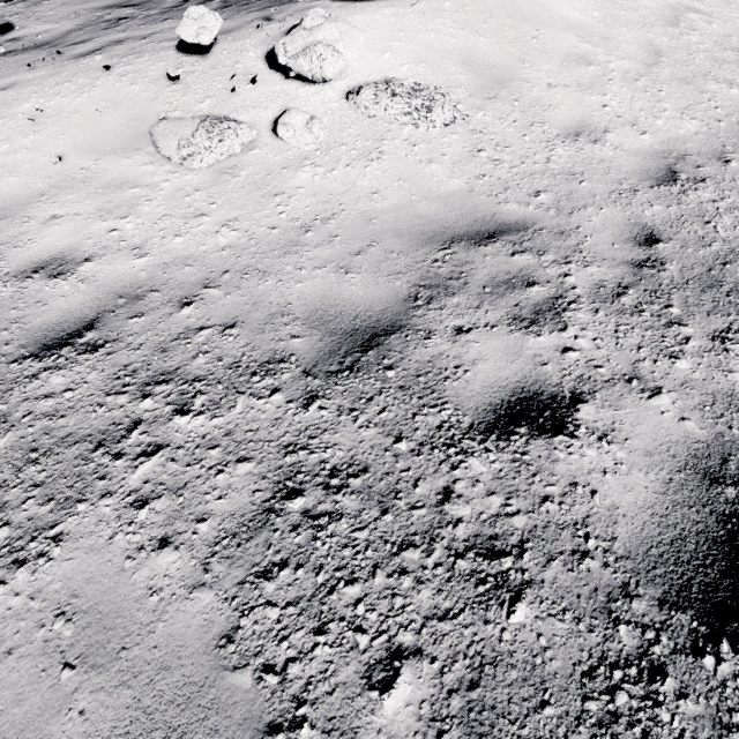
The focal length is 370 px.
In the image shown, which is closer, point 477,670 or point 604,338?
point 477,670

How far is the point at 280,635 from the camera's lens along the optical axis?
151cm

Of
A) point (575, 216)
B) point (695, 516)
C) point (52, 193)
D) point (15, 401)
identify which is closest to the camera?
point (695, 516)

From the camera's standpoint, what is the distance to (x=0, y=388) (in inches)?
96.5

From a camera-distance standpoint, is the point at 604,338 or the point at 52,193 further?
the point at 52,193

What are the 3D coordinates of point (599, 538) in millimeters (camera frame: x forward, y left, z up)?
(1707, -1064, -782)

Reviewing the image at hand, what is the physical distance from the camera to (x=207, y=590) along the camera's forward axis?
1624 mm

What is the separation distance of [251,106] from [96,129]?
1918 millimetres

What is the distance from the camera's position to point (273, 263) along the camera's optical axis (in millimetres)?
3197

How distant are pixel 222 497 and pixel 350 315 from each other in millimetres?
1477

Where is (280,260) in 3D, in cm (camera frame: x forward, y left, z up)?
(322, 78, 95)

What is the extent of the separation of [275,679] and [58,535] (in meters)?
1.27

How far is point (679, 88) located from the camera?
193 inches

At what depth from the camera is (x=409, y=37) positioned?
15.8ft

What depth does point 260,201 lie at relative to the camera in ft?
12.4

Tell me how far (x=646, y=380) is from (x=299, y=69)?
15.7ft

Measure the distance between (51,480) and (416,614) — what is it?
200 centimetres

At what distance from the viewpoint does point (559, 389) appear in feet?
7.38

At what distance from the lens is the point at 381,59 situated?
466cm

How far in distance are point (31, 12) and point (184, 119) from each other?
7591 millimetres

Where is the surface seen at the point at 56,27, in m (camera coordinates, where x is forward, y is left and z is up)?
(7.10, 6.03, 6.58)

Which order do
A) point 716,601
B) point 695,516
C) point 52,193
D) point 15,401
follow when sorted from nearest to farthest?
point 716,601, point 695,516, point 15,401, point 52,193
